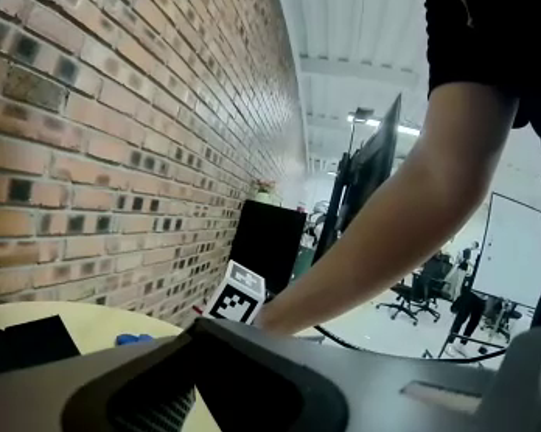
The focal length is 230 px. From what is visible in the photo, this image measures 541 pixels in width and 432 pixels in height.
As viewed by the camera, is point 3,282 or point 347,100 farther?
point 347,100

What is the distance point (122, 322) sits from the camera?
38.8 centimetres

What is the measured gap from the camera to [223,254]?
4.890ft

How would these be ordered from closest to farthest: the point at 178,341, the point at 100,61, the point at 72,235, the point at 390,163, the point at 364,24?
the point at 178,341
the point at 100,61
the point at 72,235
the point at 390,163
the point at 364,24

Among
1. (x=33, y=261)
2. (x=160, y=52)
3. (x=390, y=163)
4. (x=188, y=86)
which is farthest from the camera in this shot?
(x=390, y=163)

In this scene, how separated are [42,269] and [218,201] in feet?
2.95

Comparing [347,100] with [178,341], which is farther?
[347,100]

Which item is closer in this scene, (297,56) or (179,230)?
(179,230)

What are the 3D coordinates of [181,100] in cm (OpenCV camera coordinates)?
(-26.6, -37.2, 65.5)

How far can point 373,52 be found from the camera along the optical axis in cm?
256.7

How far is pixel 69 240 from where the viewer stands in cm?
38.3

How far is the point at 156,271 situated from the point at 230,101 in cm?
82.0

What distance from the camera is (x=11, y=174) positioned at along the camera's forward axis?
0.23 metres

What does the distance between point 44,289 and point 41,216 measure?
173mm

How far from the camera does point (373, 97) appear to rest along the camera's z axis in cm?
352.2

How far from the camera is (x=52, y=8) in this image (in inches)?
7.87

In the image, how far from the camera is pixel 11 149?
22.1 centimetres

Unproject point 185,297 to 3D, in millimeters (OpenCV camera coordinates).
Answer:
(-411, 423, 1101)

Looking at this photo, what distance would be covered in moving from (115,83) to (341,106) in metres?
4.29

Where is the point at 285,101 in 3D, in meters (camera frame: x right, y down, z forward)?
(0.180, -1.081, 2.160)

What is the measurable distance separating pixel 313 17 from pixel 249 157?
1931 mm

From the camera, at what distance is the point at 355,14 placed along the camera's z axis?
78.68 inches

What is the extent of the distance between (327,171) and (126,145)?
15.185 ft
